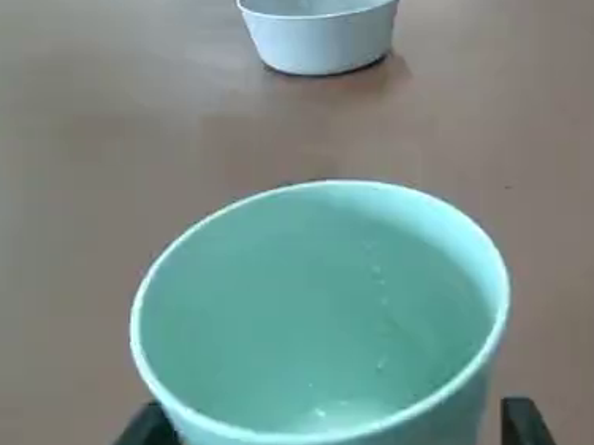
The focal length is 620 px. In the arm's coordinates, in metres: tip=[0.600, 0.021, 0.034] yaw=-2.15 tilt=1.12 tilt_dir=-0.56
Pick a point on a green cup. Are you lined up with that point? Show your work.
Green cup: at (322, 350)
Going straight down, the gripper lands at: (348, 435)
Offset right in the picture ~ -0.007 m
Offset up in the picture ~ 0.020 m
Picture right, in the arm's axes = (cos(yaw), sin(yaw)) = (cos(-2.15), sin(-2.15)) = (-0.547, -0.837)
Picture up, in the arm's axes = (-sin(yaw), cos(yaw)) = (0.837, -0.547)
Move = offset right * picture right + offset up * picture up = -0.007 * (-0.547, -0.837) + 0.020 * (0.837, -0.547) = (0.021, -0.005) m
Goal = tip + move = (0.600, 0.021) + (0.021, -0.005) = (0.621, 0.016) m
Length of the move = sqrt(0.021**2 + (-0.005)**2) = 0.022 m
Lined up (within 0.02 m)? 0.022 >= 0.02, so no
